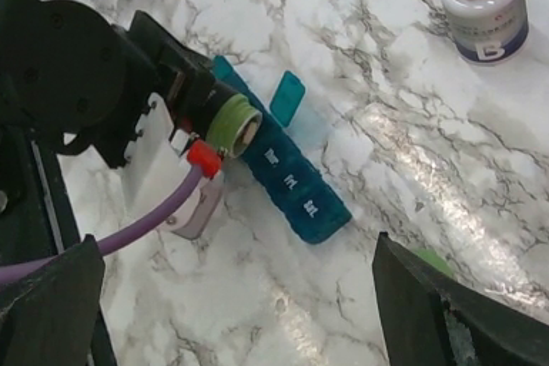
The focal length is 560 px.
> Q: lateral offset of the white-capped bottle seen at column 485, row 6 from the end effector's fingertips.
Close to 149 millimetres right.
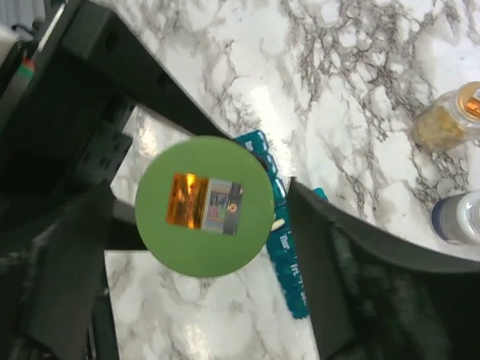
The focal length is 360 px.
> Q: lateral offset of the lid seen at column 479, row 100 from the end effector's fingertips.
Close to 241 millimetres right.
